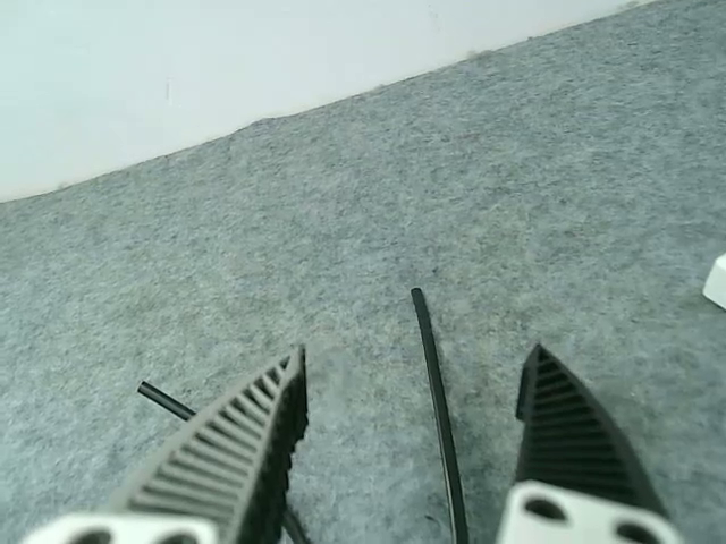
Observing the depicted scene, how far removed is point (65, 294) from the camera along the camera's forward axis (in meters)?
0.357

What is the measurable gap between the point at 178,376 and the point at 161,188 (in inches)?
8.07

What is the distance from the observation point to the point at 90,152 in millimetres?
454

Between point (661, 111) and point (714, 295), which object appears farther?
point (661, 111)

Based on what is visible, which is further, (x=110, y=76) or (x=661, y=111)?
(x=110, y=76)

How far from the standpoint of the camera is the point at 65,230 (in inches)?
16.49

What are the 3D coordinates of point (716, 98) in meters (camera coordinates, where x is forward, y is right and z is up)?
(0.302, 0.210, 0.103)

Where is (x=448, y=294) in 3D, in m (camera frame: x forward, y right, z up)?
(0.258, 0.044, -0.011)

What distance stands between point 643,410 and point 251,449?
6.43 inches

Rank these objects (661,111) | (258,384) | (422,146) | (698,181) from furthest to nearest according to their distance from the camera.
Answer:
1. (422,146)
2. (661,111)
3. (698,181)
4. (258,384)

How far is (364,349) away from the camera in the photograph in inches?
9.79

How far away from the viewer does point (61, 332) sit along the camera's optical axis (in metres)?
0.328

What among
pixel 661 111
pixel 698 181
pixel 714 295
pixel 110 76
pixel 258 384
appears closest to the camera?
pixel 258 384

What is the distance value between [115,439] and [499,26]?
39.6 centimetres

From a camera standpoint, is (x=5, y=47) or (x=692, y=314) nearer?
(x=692, y=314)

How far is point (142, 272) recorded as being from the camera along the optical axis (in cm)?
34.8

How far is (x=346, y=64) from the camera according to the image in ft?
1.388

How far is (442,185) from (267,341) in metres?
0.145

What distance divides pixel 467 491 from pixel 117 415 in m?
0.182

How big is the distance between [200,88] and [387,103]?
6.13 inches

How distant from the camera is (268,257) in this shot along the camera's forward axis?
12.61 inches

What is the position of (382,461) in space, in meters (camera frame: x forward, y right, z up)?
(0.207, 0.009, -0.077)

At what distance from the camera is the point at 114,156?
1.508 feet
